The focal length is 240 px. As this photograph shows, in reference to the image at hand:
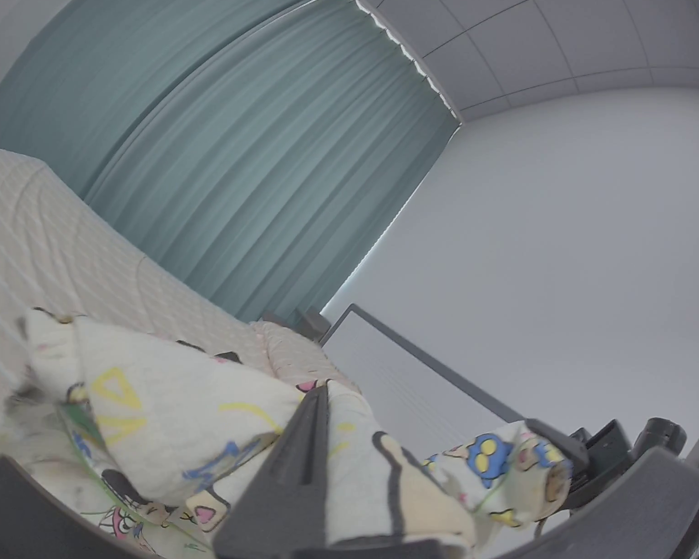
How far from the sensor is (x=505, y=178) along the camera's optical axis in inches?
47.94

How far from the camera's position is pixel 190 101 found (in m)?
1.02

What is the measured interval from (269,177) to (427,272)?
113.5 centimetres

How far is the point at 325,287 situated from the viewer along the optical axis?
1.76 metres

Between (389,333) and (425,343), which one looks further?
(389,333)

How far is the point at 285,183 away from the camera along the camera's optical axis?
1441 millimetres

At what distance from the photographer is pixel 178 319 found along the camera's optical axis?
70.9cm

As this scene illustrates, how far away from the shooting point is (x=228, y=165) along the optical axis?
1248 millimetres

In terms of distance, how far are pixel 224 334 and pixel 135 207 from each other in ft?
3.34

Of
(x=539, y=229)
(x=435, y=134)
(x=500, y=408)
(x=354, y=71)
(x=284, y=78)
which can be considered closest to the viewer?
(x=500, y=408)

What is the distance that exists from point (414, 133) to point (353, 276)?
1342 millimetres

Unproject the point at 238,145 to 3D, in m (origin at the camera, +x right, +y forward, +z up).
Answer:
(-0.683, 1.242, 0.839)

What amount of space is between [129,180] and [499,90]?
2830 mm

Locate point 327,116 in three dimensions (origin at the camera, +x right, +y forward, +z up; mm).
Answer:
(-138, 1448, 1154)

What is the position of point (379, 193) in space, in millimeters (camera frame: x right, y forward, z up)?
(244, 1777, 670)

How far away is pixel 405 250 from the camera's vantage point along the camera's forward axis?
60.23 inches

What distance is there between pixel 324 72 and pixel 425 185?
3.896ft

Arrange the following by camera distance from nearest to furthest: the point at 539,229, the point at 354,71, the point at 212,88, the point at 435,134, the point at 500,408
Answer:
1. the point at 500,408
2. the point at 539,229
3. the point at 212,88
4. the point at 354,71
5. the point at 435,134

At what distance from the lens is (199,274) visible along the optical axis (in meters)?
1.31

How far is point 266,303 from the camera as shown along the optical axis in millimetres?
1605

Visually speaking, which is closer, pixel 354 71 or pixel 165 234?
pixel 165 234

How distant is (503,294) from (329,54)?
6.392 ft

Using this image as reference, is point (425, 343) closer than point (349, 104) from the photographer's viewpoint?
Yes
